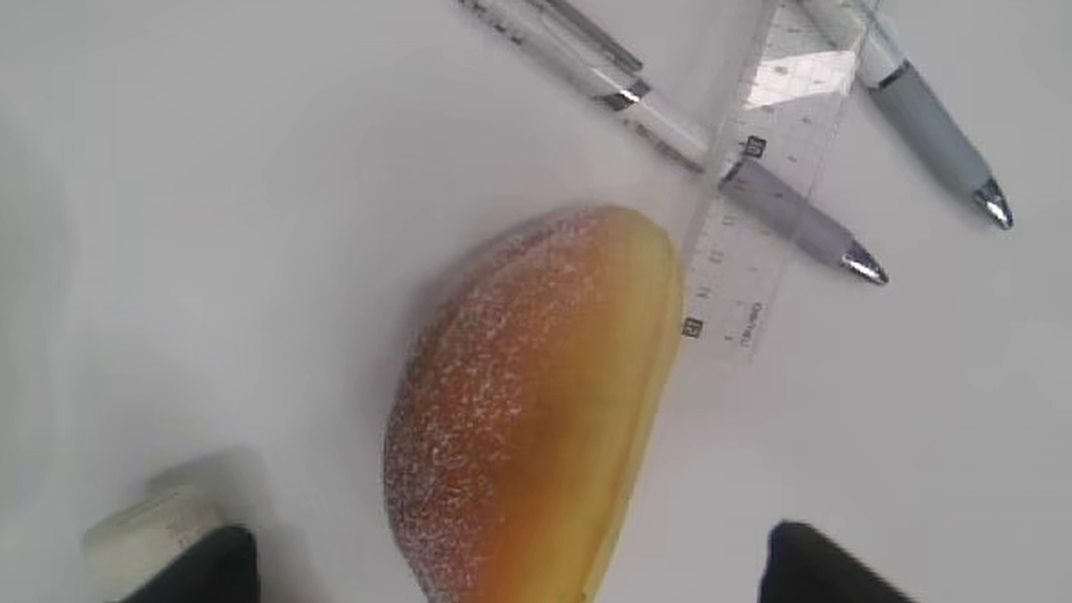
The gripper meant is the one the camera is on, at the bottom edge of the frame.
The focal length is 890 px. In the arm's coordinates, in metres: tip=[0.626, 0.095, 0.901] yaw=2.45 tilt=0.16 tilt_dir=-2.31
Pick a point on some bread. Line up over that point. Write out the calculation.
Bread: at (535, 375)
Going straight down, the gripper lands at: (503, 426)
Error right in the image ~ 0.007 m
Error up in the image ~ 0.011 m
Image right, in the arm's axes = (cos(yaw), sin(yaw)) = (cos(2.45), sin(2.45)) = (-0.770, 0.638)
Image up, in the arm's axes = (-sin(yaw), cos(yaw)) = (-0.638, -0.770)
Move = error right * image right + error up * image up = 0.007 * (-0.770, 0.638) + 0.011 * (-0.638, -0.770) = (-0.012, -0.004) m
New position = tip + move = (0.626, 0.095) + (-0.012, -0.004) = (0.614, 0.091) m
Distance to move = sqrt((-0.012)**2 + (-0.004)**2) = 0.013 m
Already lined up (within 0.02 m)? 0.013 < 0.02, so yes
